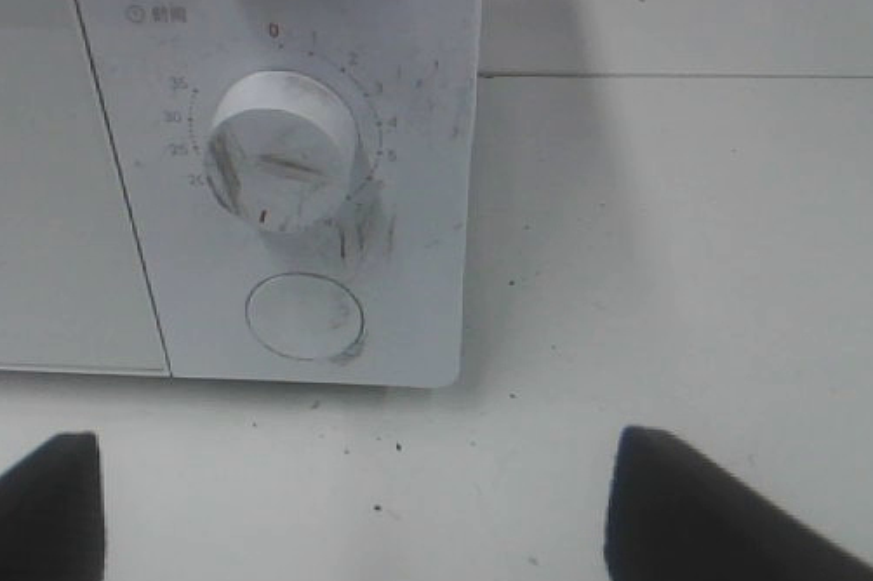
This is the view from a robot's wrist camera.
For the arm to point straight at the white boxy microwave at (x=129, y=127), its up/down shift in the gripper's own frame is 2.6 centimeters up.
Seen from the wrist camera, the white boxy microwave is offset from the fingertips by 5.6 centimeters to the left.
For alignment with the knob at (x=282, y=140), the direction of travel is left.
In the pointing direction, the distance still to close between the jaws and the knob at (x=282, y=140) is 9.9 centimeters.
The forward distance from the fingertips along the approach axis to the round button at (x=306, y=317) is 13.7 centimeters.
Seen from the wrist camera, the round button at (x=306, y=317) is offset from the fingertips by 1.2 centimeters to the left.
